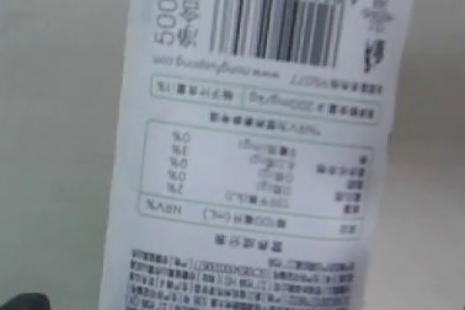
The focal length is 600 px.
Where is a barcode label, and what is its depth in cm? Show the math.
Position in the image: (277, 27)
Endpoints: (212, 18), (341, 34)
Size in the image = √((341 - 212)² + (34 - 18)²) = 130 px
True size ≈ 2.5 cm
Depth = focal length × true size / size in the image = 600 × 2.5 / 130 = 11.5 cm
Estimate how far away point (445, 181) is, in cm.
18.7
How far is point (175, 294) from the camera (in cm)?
12.5
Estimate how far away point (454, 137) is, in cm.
18.5
